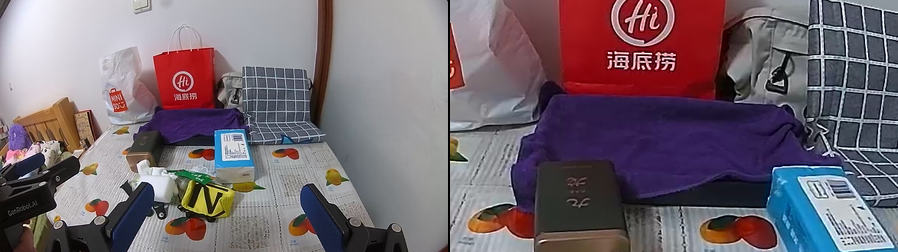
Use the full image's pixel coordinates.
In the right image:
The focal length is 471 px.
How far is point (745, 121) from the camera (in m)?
0.67
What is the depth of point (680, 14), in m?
0.61
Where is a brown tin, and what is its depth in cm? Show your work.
Pixel: (579, 222)
Edge pixels: (534, 228), (625, 225)
Size in the image = √((625 − 534)² + (228 − 225)²) = 91 px
Physical size ≈ 7.7 cm
Distance = focal length × physical size ÷ size in the image = 471 × 7.7 ÷ 91 = 39.9 cm
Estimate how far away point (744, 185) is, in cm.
50.8
